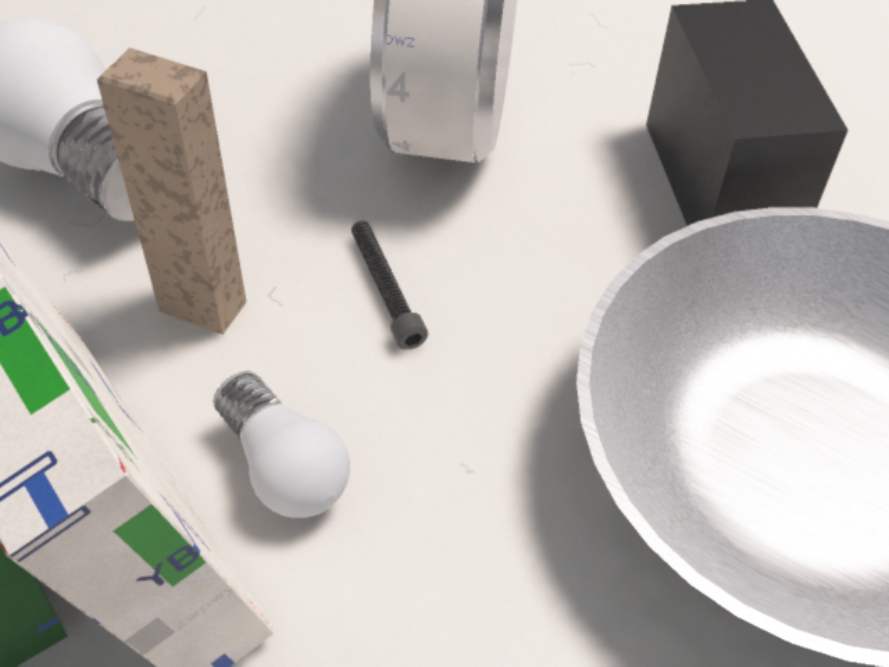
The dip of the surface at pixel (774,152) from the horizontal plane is 90°.
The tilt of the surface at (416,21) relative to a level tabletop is 60°.
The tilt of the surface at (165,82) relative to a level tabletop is 0°.
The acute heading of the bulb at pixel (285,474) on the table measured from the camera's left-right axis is 51°.
